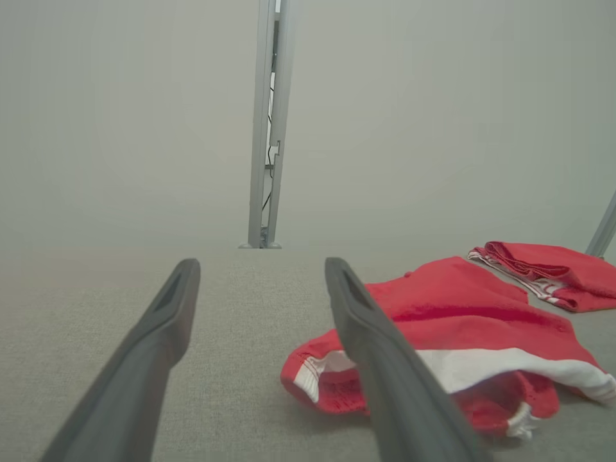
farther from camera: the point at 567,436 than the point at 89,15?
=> no
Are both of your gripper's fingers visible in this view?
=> Yes, both are visible.
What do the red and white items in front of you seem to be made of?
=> Fabric
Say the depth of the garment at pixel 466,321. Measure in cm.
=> 25.7
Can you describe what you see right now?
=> I see a crumpled red and white cloth item on a grey surface, with another folded red and white one behind it to the right, my two gripper fingers in front, and a pale wall with metal posts in the background.
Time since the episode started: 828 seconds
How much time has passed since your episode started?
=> 828 seconds
